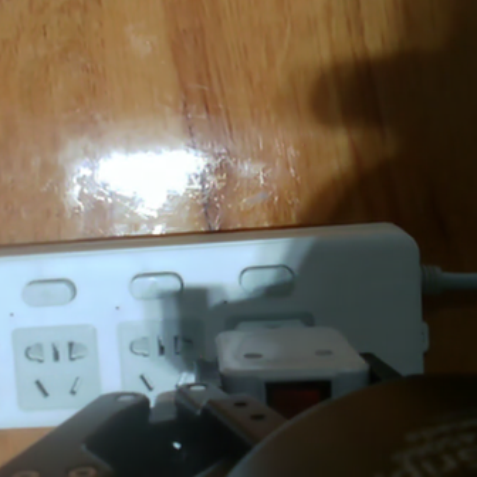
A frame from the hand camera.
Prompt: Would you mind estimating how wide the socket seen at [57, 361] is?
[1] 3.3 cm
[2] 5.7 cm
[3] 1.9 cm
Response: 1

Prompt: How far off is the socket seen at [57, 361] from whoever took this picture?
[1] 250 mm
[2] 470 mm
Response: 1

